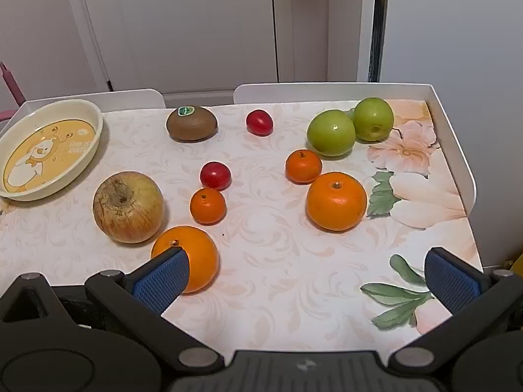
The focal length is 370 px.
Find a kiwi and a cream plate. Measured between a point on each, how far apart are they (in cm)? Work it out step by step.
Kiwi: at (191, 123), depth ≈ 42.8 cm
Cream plate: at (43, 152), depth ≈ 42.8 cm
Offset across the image ≈ 23.8 cm
Depth offset = 42.8 - 42.8 = 0.0 cm
Distance = sqrt(offset across the image^2 + depth offset^2) = sqrt(23.8^2 + 0.0^2) = 23.8 cm
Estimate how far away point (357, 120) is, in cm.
42.2
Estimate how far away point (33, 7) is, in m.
0.904
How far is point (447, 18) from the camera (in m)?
0.471
